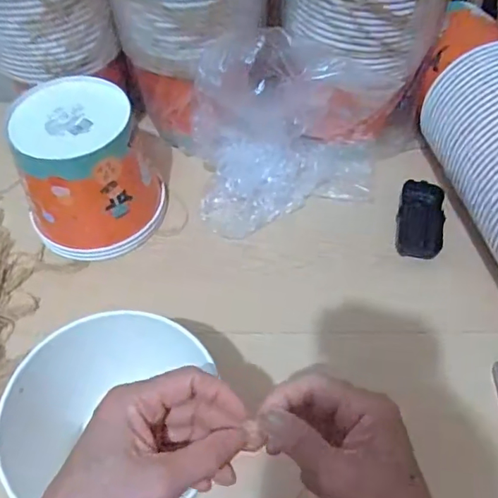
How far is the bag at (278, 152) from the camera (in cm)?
58.3
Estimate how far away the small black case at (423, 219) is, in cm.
61.8
